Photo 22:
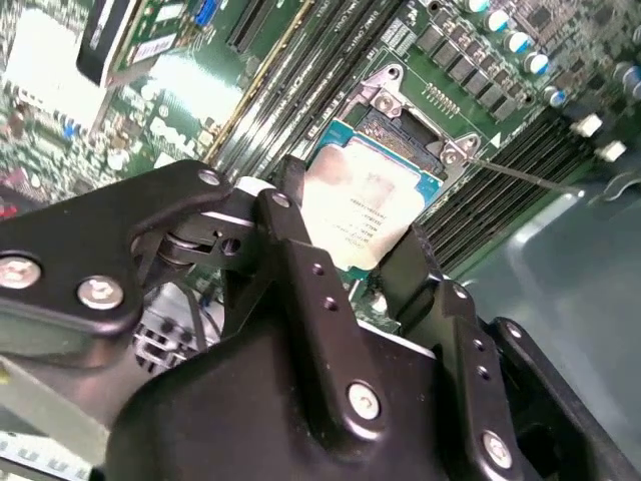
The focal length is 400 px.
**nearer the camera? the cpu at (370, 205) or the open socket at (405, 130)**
cpu

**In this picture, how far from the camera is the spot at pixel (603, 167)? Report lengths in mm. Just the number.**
209

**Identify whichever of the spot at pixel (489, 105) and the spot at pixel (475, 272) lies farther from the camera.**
spot at pixel (475, 272)

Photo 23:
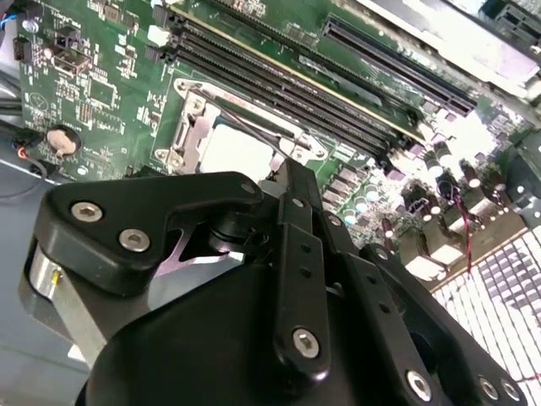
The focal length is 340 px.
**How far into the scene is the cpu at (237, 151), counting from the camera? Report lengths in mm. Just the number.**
215

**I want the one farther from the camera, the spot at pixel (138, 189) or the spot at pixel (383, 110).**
spot at pixel (383, 110)

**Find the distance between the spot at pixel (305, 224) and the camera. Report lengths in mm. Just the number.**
111

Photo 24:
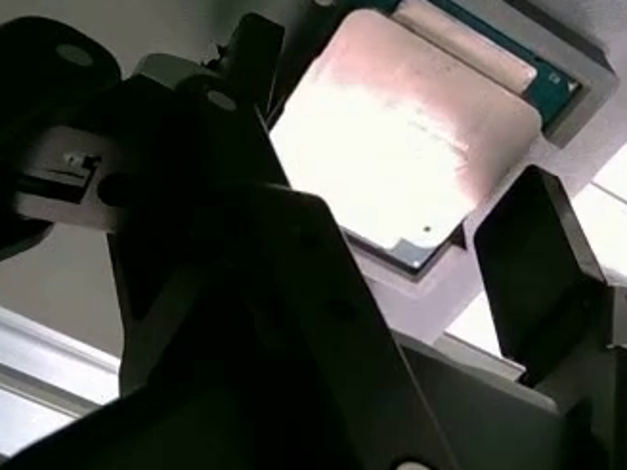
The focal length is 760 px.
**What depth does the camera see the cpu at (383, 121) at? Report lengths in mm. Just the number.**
140

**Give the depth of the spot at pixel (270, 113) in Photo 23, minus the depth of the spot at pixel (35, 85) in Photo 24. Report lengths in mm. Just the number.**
105

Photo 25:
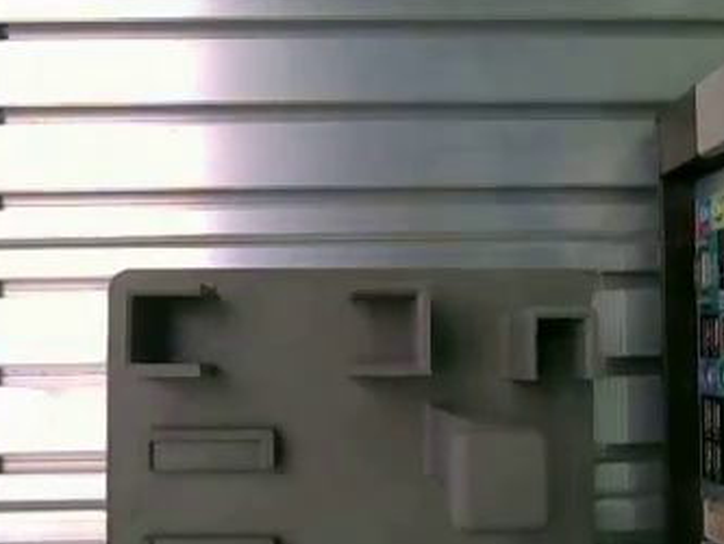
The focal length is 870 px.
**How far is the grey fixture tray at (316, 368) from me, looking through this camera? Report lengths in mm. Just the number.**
385

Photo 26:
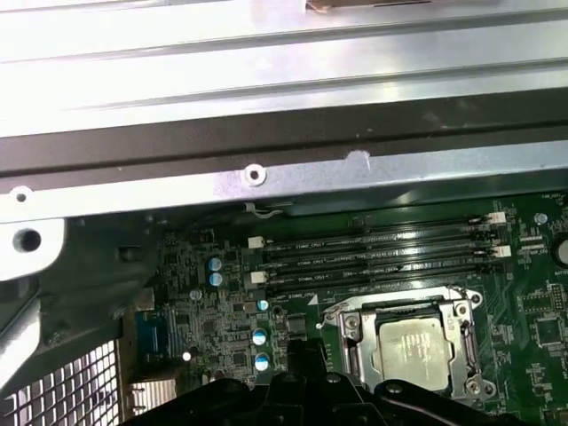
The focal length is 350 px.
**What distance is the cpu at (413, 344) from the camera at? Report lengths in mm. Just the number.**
213

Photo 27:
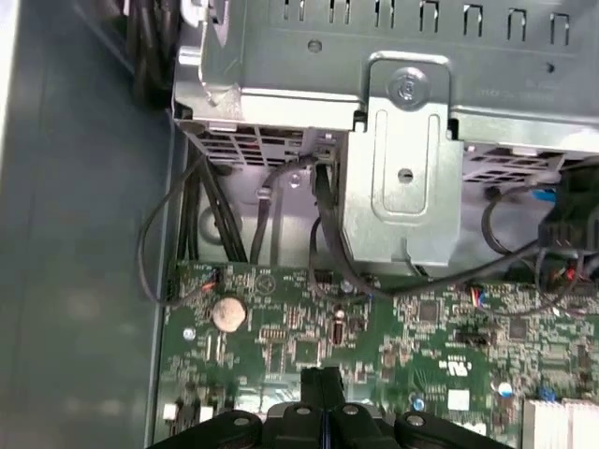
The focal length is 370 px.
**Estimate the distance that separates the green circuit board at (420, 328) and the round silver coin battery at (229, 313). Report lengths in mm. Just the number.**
119

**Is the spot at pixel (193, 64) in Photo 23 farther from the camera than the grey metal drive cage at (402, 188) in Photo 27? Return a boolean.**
True

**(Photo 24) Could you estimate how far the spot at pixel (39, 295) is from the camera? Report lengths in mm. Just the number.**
195

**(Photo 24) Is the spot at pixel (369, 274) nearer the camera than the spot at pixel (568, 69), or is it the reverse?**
spot at pixel (568, 69)

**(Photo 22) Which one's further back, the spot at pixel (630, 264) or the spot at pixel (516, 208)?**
spot at pixel (516, 208)

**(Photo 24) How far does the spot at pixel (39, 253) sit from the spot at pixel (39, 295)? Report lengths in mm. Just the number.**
14

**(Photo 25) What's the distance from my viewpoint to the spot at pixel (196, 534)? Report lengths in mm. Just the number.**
373

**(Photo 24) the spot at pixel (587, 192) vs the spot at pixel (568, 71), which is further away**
spot at pixel (587, 192)

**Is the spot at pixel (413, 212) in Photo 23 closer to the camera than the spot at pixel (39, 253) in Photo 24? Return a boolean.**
False

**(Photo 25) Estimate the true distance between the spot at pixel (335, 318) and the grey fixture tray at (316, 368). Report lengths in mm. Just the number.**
24

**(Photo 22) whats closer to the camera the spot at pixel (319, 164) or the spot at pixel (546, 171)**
spot at pixel (319, 164)

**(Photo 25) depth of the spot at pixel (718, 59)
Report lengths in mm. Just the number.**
410

